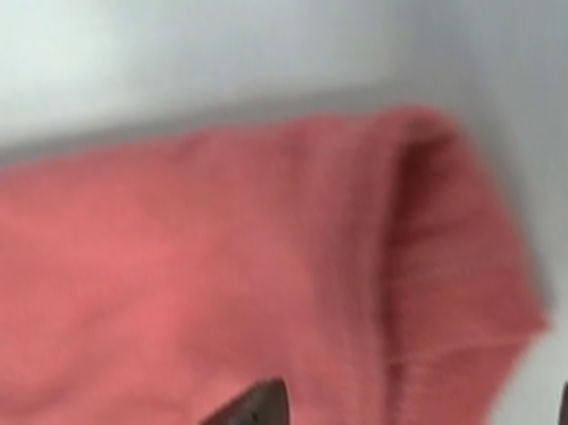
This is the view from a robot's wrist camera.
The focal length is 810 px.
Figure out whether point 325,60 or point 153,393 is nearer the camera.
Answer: Point 325,60
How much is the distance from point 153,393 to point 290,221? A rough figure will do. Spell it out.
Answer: Seven centimetres
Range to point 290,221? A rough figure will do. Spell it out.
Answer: Nineteen centimetres
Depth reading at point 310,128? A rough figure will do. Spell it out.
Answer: Eighteen centimetres
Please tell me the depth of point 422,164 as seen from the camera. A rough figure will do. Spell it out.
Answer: Seventeen centimetres
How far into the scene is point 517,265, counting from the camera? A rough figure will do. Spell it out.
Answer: Seventeen centimetres
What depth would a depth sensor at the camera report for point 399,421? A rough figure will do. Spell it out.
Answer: Twenty centimetres
